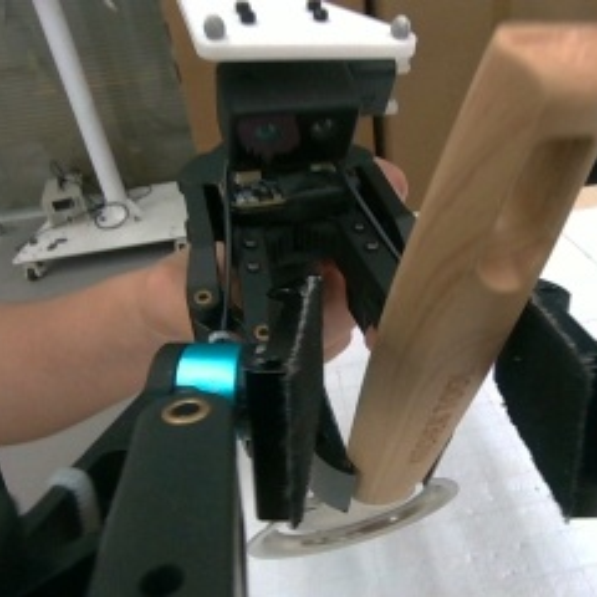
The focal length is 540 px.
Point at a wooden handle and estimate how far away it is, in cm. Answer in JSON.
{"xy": [548, 90], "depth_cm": 6.2}
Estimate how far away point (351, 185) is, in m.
0.194
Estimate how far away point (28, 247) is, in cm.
238.8
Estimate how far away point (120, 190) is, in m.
2.610
